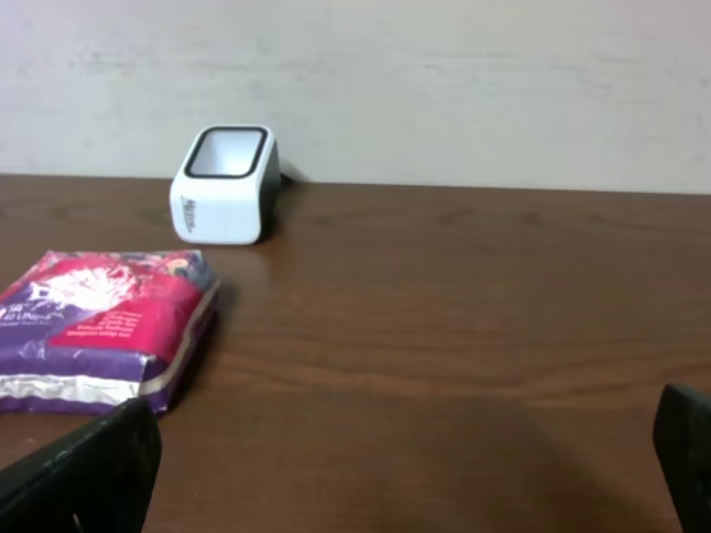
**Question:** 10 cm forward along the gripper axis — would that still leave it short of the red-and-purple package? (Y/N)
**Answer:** Y

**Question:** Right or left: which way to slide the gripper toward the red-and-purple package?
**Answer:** Left.

